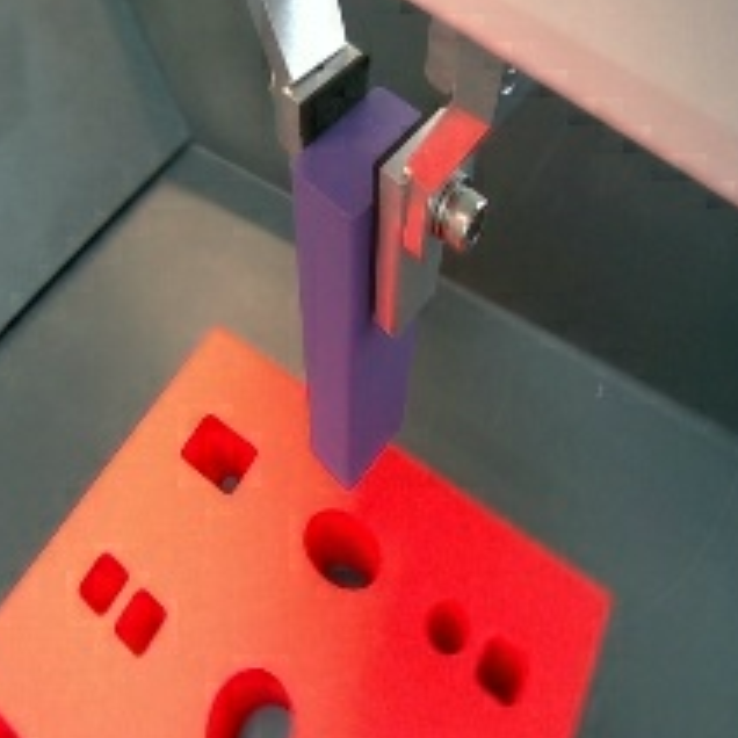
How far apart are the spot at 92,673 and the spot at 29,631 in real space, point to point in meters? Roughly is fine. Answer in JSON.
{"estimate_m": 0.04}
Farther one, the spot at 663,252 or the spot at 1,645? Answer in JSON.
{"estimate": "spot at 663,252"}
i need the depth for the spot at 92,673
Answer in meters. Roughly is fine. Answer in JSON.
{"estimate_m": 0.22}
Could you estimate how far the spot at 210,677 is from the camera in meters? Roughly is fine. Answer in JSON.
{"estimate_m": 0.22}
